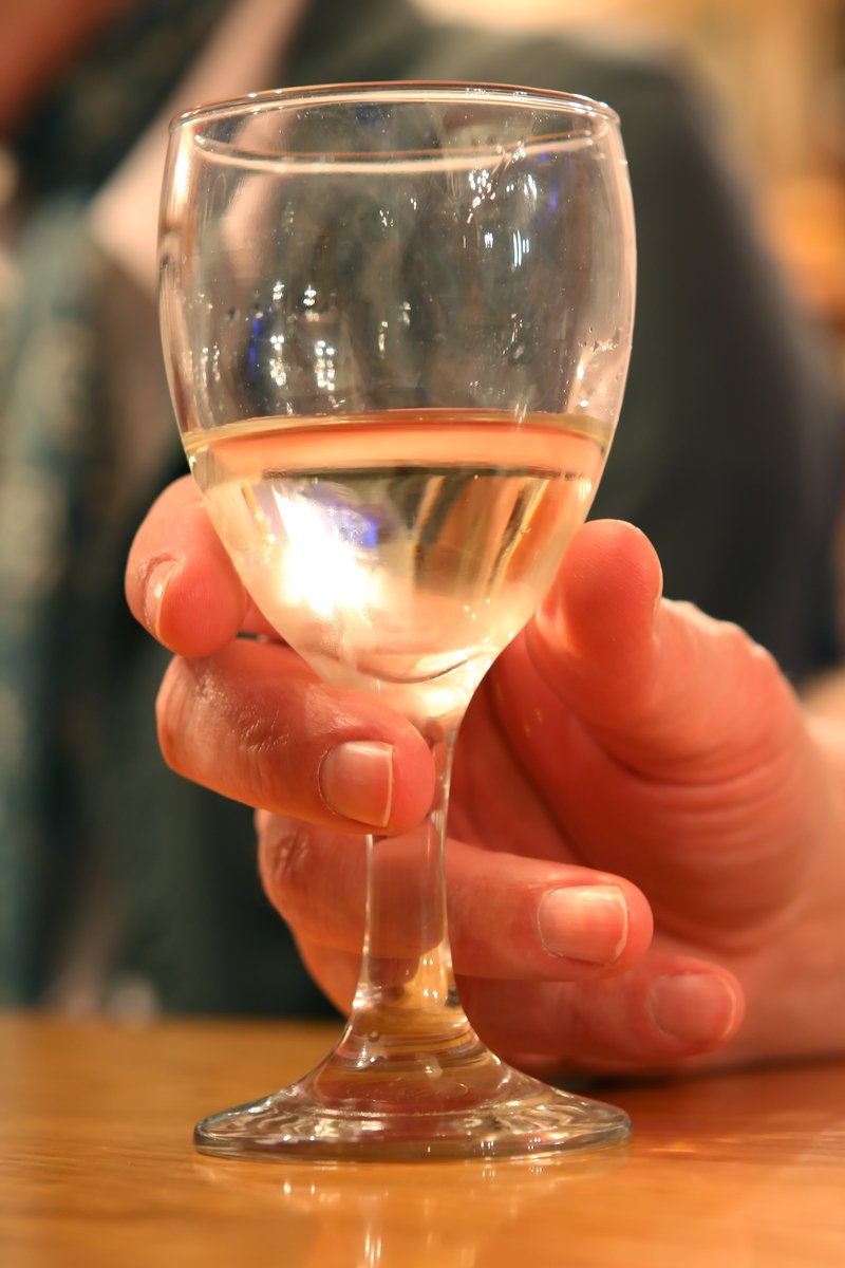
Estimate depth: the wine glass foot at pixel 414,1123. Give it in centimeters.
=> 33.5 cm
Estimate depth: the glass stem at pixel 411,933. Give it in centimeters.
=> 35.6 cm
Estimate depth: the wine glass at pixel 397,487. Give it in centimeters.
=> 33.2 cm
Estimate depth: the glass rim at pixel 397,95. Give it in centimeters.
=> 33.7 cm
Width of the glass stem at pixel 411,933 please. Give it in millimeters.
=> 11 mm
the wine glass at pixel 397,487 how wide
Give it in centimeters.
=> 5.2 cm
